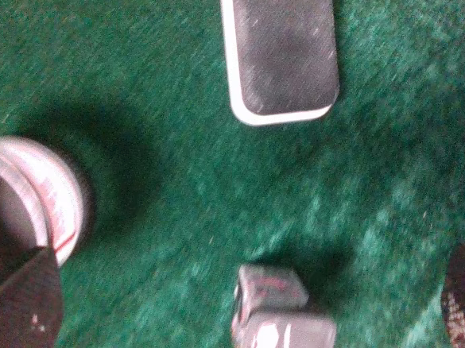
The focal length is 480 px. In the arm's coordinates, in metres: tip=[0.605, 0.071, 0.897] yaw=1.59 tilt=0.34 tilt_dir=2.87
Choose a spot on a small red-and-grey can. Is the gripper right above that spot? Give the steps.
Small red-and-grey can: at (35, 203)
Where the gripper would land: (213, 186)
Gap right in the picture ≈ -0.079 m
Gap up in the picture ≈ 0.008 m, after correcting for the viewing angle (in raw pixels, the point is below the landing spot)
Picture right, in the arm's axes = (cos(yaw), sin(yaw)) = (cos(1.59), sin(1.59)) = (-0.019, 1.000)
Picture up, in the arm's axes = (-sin(yaw), cos(yaw)) = (-1.000, -0.019)
Move = gap right * picture right + gap up * picture up = -0.079 * (-0.019, 1.000) + 0.008 * (-1.000, -0.019) = (-0.006, -0.079) m
Target = tip + move = (0.605, 0.071) + (-0.006, -0.079) = (0.599, -0.008) m
Length of the move = sqrt((-0.006)^2 + (-0.079)^2) = 0.079 m
Lined up (within 0.02 m)? 0.079 >= 0.02, so no
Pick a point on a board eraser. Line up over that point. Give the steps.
Board eraser: at (277, 9)
Where the gripper would land: (213, 186)
Gap right in the picture ≈ 0.034 m
Gap up in the picture ≈ 0.099 m
Picture right, in the arm's axes = (cos(yaw), sin(yaw)) = (cos(1.59), sin(1.59)) = (-0.019, 1.000)
Picture up, in the arm's axes = (-sin(yaw), cos(yaw)) = (-1.000, -0.019)
Move = gap right * picture right + gap up * picture up = 0.034 * (-0.019, 1.000) + 0.099 * (-1.000, -0.019) = (-0.100, 0.032) m
Target = tip + move = (0.605, 0.071) + (-0.100, 0.032) = (0.505, 0.103) m
Length of the move = sqrt((-0.100)^2 + 0.032^2) = 0.105 m
Lined up to begin with (within 0.02 m)? 0.105 >= 0.02, so no
